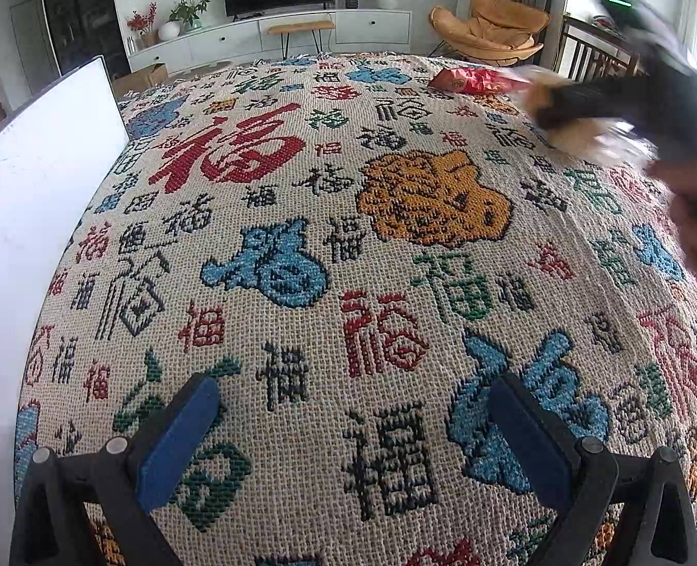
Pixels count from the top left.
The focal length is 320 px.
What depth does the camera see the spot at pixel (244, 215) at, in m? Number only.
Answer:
0.169
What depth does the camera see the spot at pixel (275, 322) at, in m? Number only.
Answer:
0.130
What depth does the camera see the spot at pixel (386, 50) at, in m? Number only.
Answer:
2.078
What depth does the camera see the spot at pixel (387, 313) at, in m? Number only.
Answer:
0.134
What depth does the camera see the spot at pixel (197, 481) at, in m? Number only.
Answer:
0.091
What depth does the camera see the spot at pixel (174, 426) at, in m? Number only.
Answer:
0.075
